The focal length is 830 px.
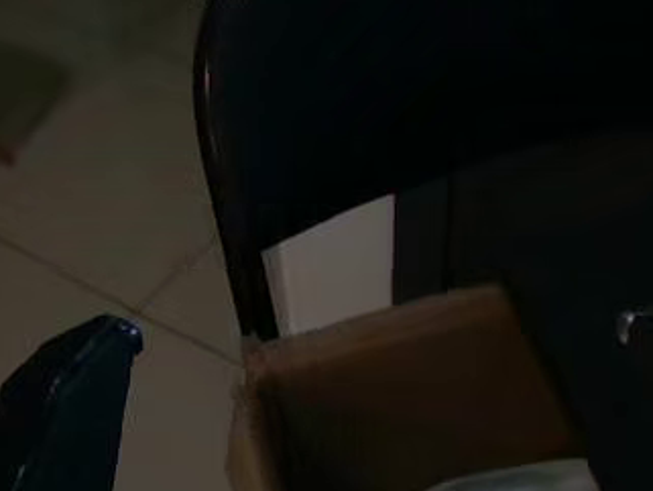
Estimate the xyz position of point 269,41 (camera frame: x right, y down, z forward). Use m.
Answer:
(-0.029, -0.103, 0.418)

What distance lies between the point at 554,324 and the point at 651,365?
26.5cm

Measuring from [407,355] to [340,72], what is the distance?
5.93 inches

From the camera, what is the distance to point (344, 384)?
386 mm

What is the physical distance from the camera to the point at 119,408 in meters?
0.102

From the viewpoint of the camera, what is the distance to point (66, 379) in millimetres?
85

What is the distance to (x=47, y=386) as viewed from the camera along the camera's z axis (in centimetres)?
8.4

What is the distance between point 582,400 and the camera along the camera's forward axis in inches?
13.35

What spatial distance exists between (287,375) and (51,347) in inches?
11.06

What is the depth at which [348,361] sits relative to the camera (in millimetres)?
379

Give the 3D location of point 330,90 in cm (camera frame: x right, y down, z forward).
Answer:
(0.2, -8.0, 43.2)

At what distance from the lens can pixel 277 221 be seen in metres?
0.440

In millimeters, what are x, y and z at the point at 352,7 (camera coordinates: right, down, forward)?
(13, -122, 425)

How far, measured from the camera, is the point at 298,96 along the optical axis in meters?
0.428

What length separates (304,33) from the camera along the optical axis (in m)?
0.421
